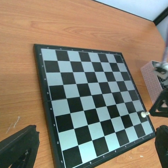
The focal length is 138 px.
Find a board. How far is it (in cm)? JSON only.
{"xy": [86, 101], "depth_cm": 31.1}
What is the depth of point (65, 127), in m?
0.262
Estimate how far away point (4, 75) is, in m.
0.265
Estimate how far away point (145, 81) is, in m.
0.488
